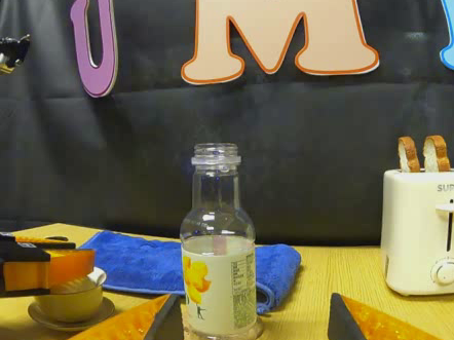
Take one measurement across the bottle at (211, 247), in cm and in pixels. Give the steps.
Physical span ≈ 5.9 cm
Endpoints: (182, 249), (255, 245)
Apparent span = sqrt((255 - 182)^2 + (249 - 245)^2) = 73 px
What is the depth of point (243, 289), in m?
0.251
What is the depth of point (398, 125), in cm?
53.6
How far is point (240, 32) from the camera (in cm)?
56.5
